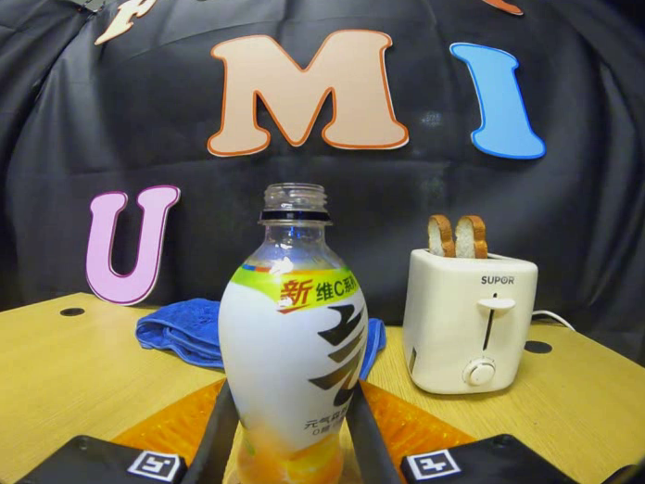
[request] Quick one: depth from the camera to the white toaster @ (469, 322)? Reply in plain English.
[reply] That's 0.268 m.
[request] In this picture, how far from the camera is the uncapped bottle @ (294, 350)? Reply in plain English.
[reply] That's 0.099 m.
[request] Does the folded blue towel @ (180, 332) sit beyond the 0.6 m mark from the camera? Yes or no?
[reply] No
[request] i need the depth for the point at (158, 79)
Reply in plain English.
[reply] Looks like 0.621 m.
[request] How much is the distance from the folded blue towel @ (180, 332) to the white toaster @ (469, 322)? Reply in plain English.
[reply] It's about 0.393 m.
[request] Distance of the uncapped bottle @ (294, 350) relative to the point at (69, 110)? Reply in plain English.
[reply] My estimate is 1.193 m.
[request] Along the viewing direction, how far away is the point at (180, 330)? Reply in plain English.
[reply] Its depth is about 0.395 m.
